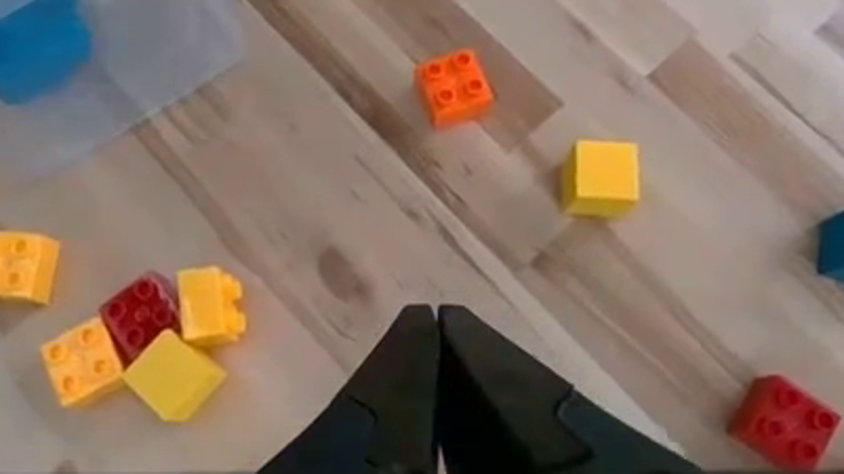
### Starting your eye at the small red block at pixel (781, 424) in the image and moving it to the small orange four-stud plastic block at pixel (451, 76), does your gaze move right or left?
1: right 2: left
2

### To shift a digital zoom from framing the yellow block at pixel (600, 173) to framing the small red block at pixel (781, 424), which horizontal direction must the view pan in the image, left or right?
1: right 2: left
1

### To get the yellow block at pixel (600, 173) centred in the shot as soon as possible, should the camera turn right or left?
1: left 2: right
2

